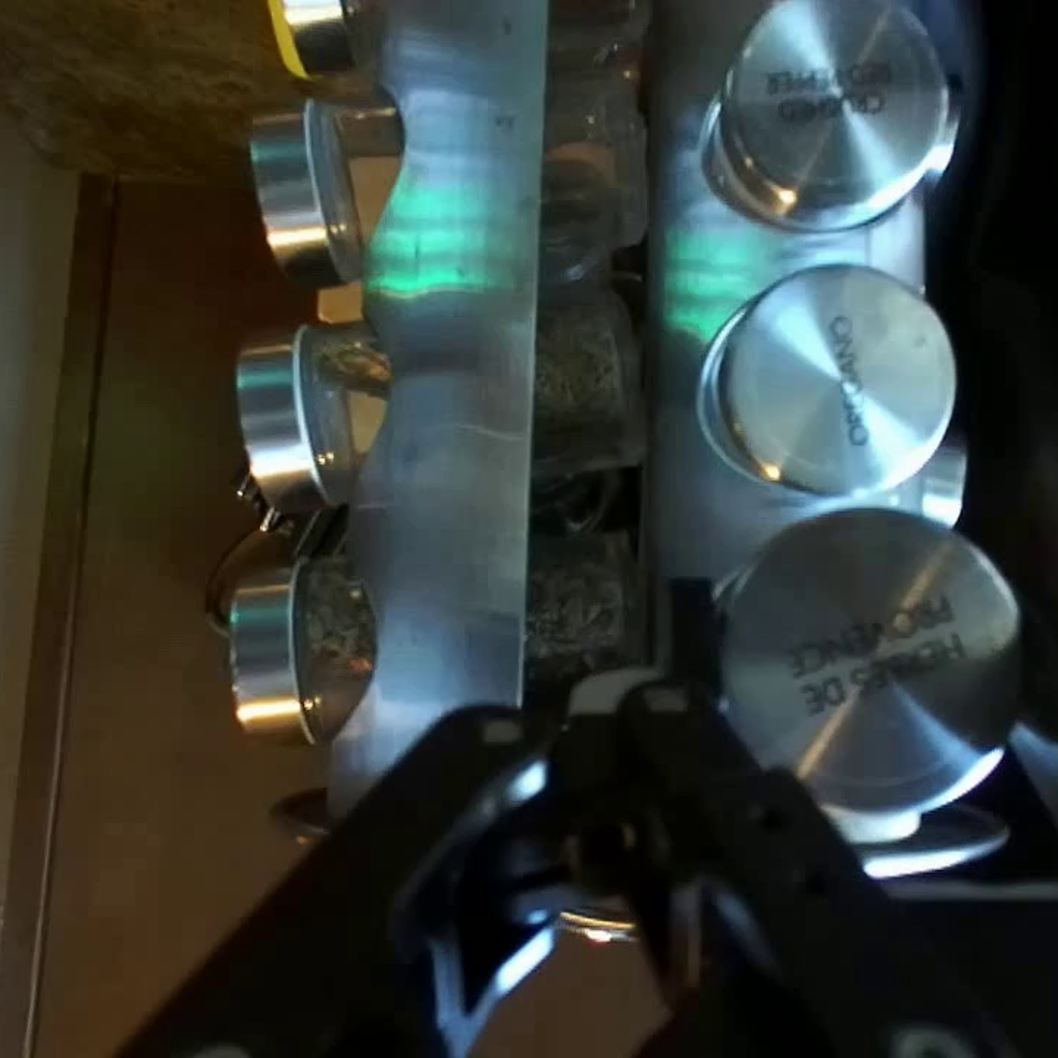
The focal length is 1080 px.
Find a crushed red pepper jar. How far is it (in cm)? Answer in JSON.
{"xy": [839, 94], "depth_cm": 22.0}
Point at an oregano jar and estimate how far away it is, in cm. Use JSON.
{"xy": [839, 379], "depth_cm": 20.6}
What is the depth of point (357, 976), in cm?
8.3
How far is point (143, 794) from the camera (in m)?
0.630
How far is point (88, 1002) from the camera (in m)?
0.617
